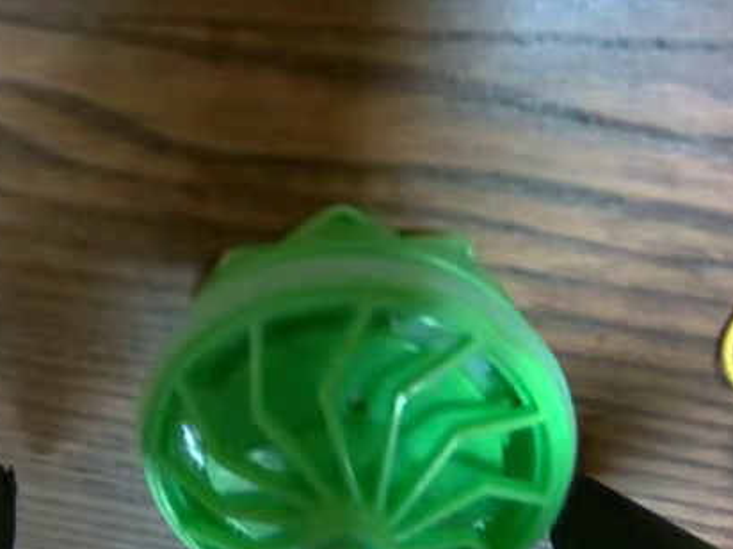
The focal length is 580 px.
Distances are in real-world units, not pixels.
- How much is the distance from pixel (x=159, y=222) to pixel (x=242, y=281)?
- 2.4cm.
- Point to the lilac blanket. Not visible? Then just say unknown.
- unknown
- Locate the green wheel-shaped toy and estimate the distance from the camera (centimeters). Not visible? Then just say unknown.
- (x=358, y=439), 6.4cm
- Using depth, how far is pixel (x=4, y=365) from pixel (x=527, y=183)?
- 8.7cm.
